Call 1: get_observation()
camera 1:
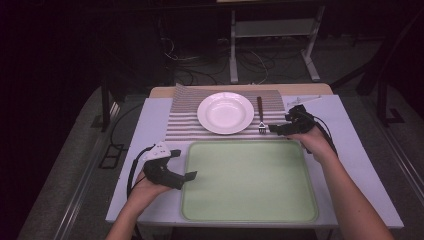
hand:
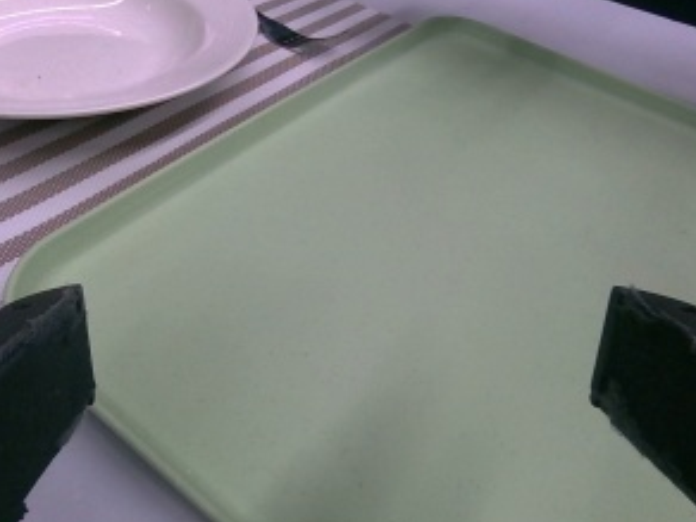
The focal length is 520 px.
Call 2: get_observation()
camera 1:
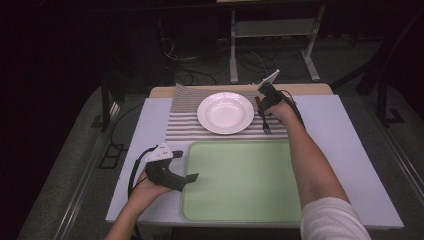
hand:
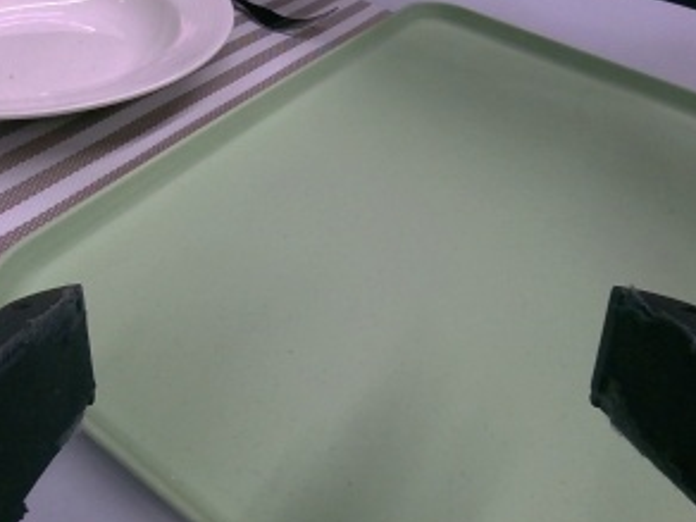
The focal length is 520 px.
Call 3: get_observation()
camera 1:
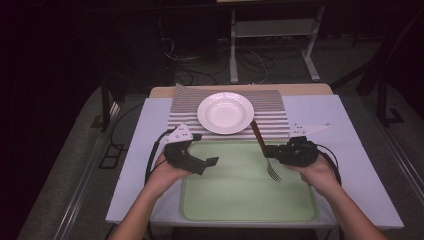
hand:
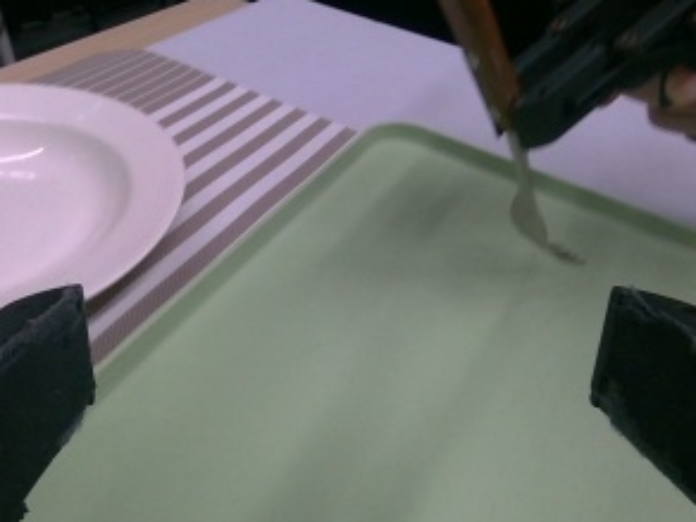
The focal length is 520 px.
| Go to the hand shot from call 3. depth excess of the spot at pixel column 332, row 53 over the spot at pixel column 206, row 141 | 13.7 cm. |
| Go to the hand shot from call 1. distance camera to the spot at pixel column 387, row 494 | 16.0 cm. |
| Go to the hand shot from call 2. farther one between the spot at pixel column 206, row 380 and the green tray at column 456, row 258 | The green tray at column 456, row 258. |
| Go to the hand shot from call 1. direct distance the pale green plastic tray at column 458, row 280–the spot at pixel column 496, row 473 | 8.3 cm. |
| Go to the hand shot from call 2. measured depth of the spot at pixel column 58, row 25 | 29.9 cm. |
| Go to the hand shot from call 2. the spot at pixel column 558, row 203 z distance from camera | 27.0 cm. |
